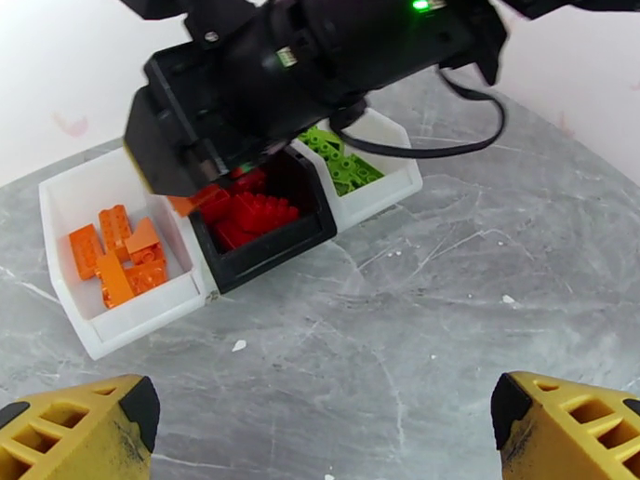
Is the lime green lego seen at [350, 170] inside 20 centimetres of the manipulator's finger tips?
No.

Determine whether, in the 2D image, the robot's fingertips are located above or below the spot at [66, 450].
Above.

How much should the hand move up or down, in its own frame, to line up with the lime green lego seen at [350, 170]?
7.1 centimetres down.

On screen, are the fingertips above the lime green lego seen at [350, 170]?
No.

